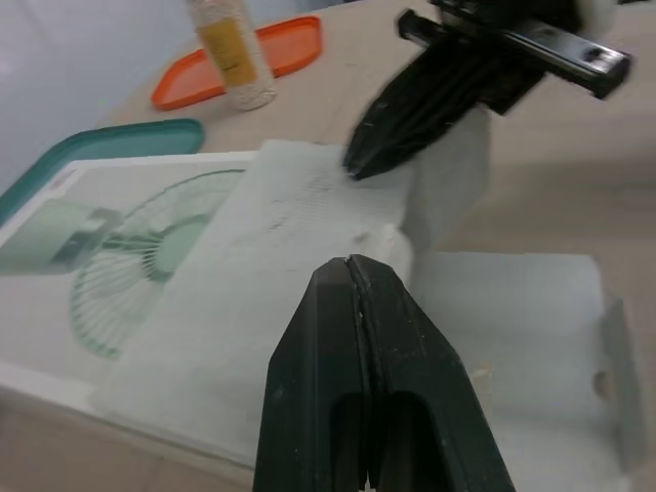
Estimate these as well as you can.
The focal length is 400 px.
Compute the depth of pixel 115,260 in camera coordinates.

~19.4 cm.

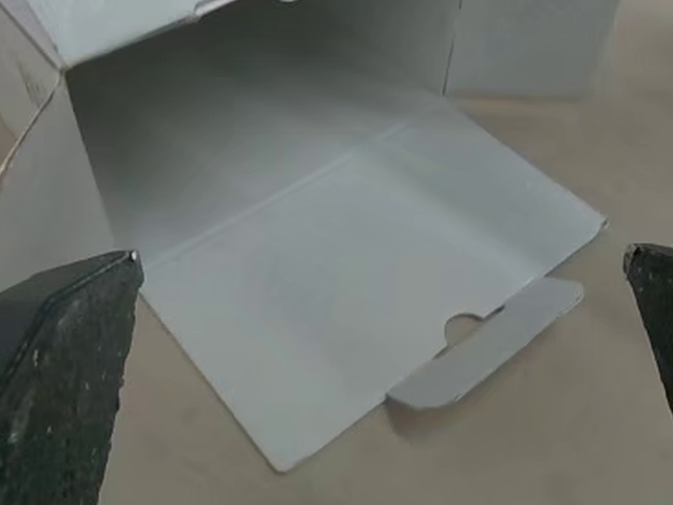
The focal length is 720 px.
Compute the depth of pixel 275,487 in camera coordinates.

~19.4 cm.

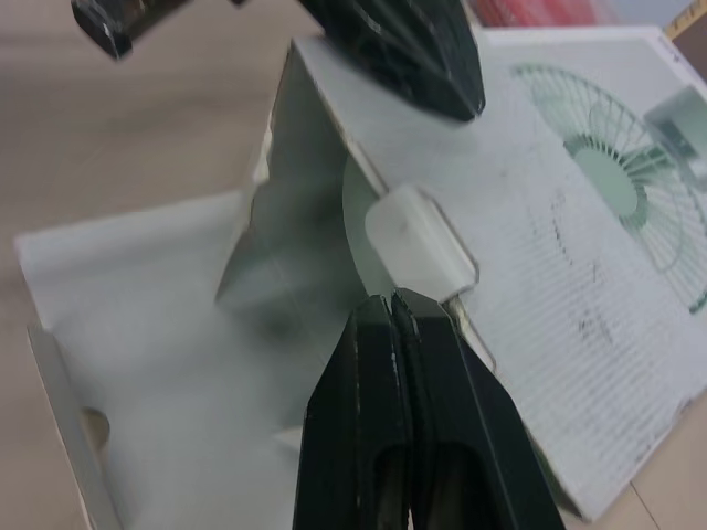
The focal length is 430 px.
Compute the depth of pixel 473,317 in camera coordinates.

~10.6 cm.

